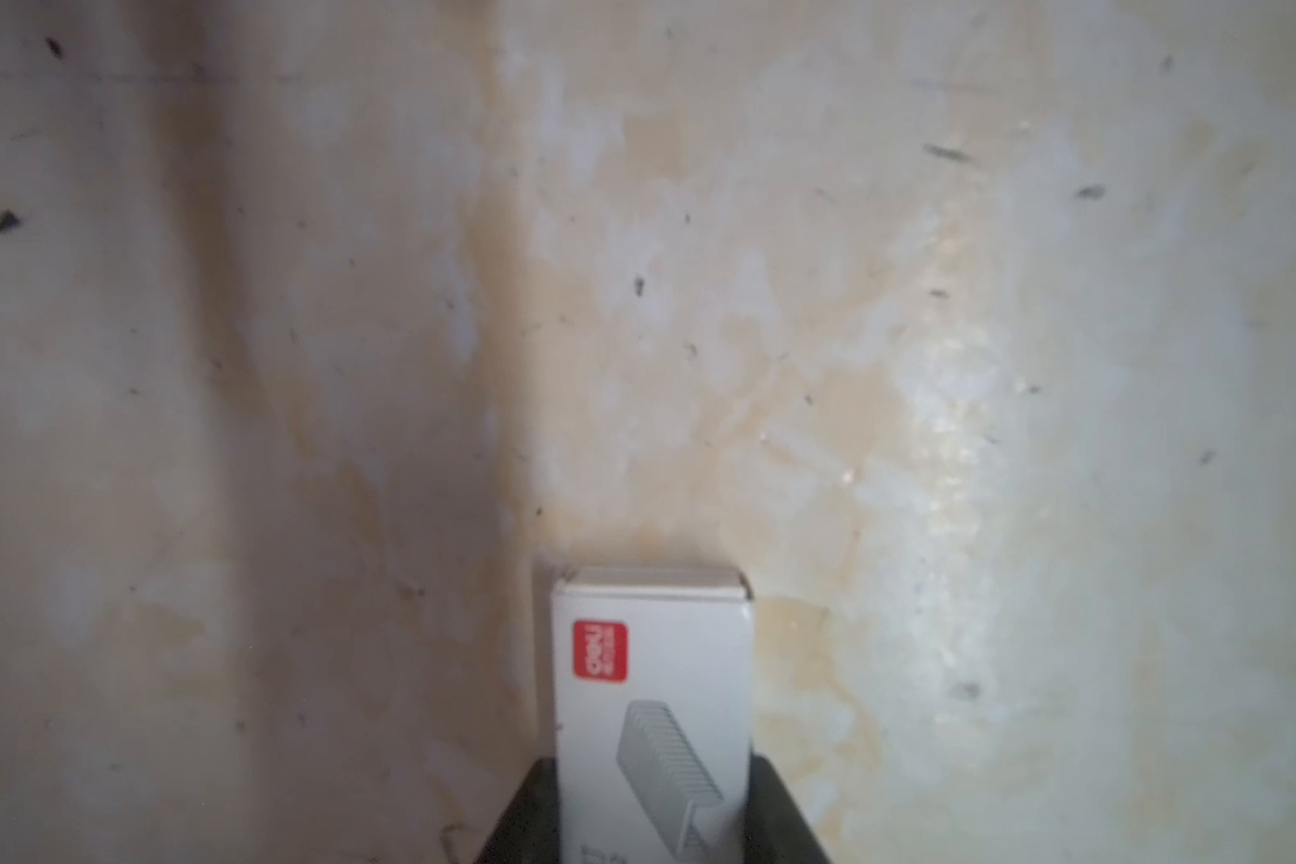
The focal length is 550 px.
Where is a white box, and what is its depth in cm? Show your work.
Pixel: (654, 715)
Edge pixels: (557, 766), (748, 766)
Span in the image = 748 - 557 = 191 px
Physical span ~ 2.9 cm
Distance from the camera = focal length * physical span / span in the image = 550 * 2.9 / 191 = 8.4 cm
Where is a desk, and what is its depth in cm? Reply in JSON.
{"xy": [200, 421], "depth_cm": 9.8}
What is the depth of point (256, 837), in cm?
10.8
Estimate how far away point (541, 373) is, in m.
0.09
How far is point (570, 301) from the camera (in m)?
0.09
